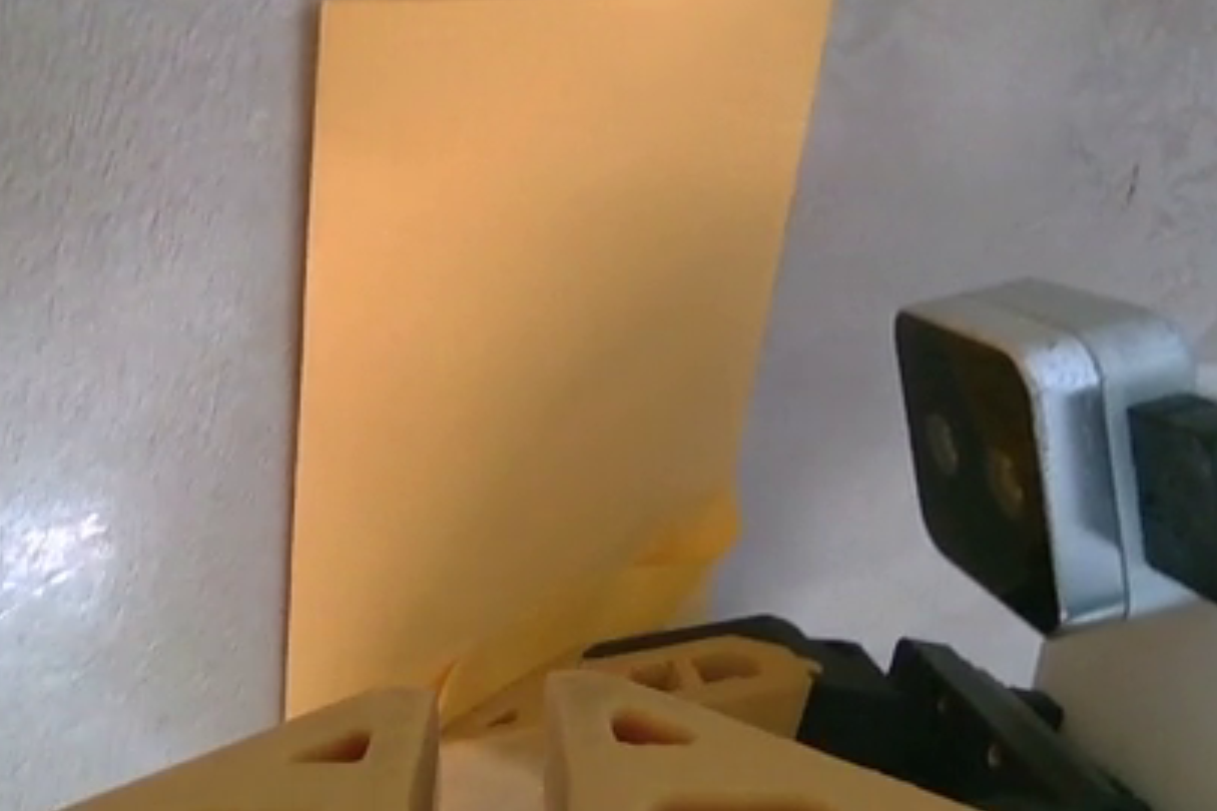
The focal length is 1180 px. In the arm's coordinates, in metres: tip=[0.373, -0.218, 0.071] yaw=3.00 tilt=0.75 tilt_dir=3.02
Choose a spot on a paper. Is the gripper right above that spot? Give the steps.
Paper: pixel (554, 172)
Spot straight below the gripper: (151, 454)
Offset right in the picture ≈ 0.061 m
Offset up in the picture ≈ 0.020 m
Picture right, in the arm's axes = (cos(yaw), sin(yaw)) = (cos(3.00), sin(3.00)) = (-0.990, 0.141)
Picture up, in the arm's axes = (-sin(yaw), cos(yaw)) = (-0.141, -0.990)
Move = offset right × picture right + offset up × picture up = 0.061 × (-0.990, 0.141) + 0.020 × (-0.141, -0.990) = (-0.063, -0.011) m
Target = tip + move = (0.373, -0.218) + (-0.063, -0.011) = (0.310, -0.229) m
Length of the move = √((-0.063)² + (-0.011)²) = 0.064 m
Lined up (within 0.02 m)? 0.064 ≥ 0.02, so no
